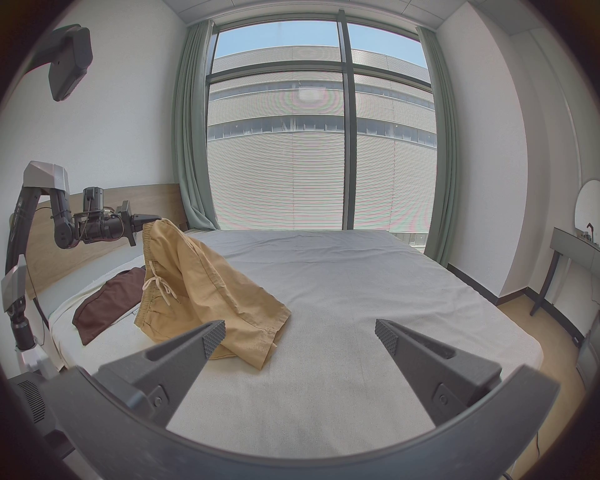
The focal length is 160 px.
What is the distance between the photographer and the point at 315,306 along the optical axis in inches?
19.48

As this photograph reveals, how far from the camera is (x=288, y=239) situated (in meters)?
1.19

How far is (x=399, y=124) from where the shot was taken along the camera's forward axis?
118.2 cm

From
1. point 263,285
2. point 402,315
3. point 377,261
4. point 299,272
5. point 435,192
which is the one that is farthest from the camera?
point 435,192

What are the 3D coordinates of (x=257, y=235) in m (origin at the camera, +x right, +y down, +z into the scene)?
(-0.345, -0.039, 1.292)

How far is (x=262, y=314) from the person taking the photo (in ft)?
1.33

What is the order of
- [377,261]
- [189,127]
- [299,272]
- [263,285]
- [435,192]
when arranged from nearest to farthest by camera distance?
1. [263,285]
2. [299,272]
3. [377,261]
4. [189,127]
5. [435,192]

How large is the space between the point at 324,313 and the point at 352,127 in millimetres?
1461

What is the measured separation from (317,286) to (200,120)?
5.519 ft

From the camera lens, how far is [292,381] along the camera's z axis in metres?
0.27

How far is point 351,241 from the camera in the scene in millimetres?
1130

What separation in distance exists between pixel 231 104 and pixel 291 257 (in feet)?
5.16

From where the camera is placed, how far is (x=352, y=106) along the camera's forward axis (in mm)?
1138

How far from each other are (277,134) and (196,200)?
96.6cm

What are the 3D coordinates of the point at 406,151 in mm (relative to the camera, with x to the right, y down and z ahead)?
(1011, -841, 1250)

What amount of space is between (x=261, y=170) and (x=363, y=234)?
108.0 cm

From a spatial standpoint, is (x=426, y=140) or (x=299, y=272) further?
(x=426, y=140)

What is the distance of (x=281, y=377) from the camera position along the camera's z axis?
275 mm

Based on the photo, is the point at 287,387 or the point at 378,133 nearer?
the point at 287,387

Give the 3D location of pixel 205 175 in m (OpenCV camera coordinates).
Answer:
(-0.862, -0.593, 1.291)

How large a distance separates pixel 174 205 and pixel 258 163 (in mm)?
887

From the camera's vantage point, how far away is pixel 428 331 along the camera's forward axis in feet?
1.13
